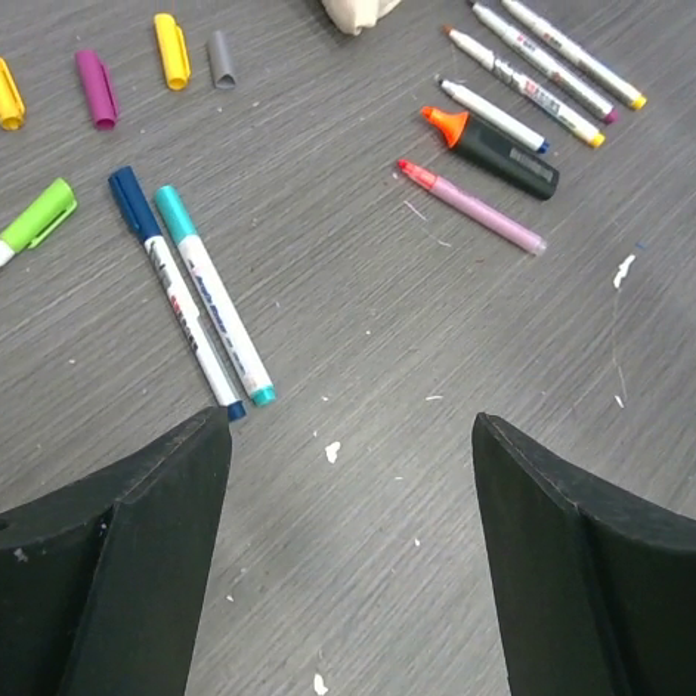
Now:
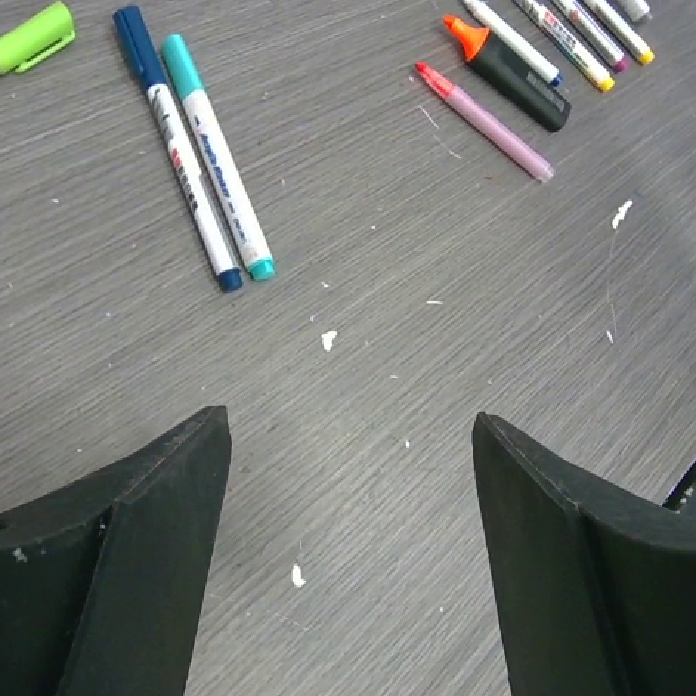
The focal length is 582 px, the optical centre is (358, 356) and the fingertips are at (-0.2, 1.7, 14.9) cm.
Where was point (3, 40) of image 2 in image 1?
[14, 225]
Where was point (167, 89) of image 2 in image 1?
[162, 239]
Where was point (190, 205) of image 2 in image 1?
[191, 345]
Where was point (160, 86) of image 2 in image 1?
[155, 238]
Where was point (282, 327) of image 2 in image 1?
[288, 446]
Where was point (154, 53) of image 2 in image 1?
[147, 206]
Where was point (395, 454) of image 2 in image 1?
[405, 554]
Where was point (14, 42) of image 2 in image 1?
[23, 224]
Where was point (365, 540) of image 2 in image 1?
[381, 642]
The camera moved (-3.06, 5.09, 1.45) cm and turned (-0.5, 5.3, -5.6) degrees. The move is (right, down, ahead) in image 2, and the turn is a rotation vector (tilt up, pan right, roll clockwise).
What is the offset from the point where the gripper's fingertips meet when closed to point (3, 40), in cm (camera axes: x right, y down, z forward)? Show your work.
In image 1: (14, 225)
Lens distortion: small
Corrected for the turn = (14, 225) rotated by (0.5, -5.3, 5.6) degrees = (-48, 174)
Shift in y = 174 − 40 = 134 px
Pixels from centre = 174 − 356 = -182 px
Depth = (focal length × move down − pixels from centre × move ahead) ÷ shift = (582 × 5.09 − (-182) × 1.45) ÷ 134 = (2962.38 − (-263.9)) ÷ 134 = 3226.28 ÷ 134 = 24.1 cm
Right of the camera ≈ -14.9 cm
Down from the camera ≈ -13.3 cm
From the fingertips = (right, down, depth) − fingertips = (-14.9, -13.3, 24.1) − (-0.2, 1.7, 14.9) = (-14.7, -15.0, 9.2) cm
Would closing now pinch that exact spot? no
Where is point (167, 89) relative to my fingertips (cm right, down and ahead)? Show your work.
In image 1: (162, 239)
Lens distortion: small
Corrected for the turn = (162, 239) rotated by (0.5, -5.3, 5.6) degrees = (113, 207)
Shift in y = 207 − 89 = 118 px
Pixels from centre = 207 − 356 = -149 px
Depth = (focal length × move down − pixels from centre × move ahead) ÷ shift = (582 × 5.09 − (-149) × 1.45) ÷ 118 = (2962.38 − (-216.05)) ÷ 118 = 3178.43 ÷ 118 = 26.9 cm
Right of the camera ≈ -8.9 cm
Down from the camera ≈ -12.5 cm
From the fingertips = (right, down, depth) − fingertips = (-8.9, -12.5, 26.9) − (-0.2, 1.7, 14.9) = (-8.7, -14.2, 12.0) cm
Would closing now pinch that exact spot? no
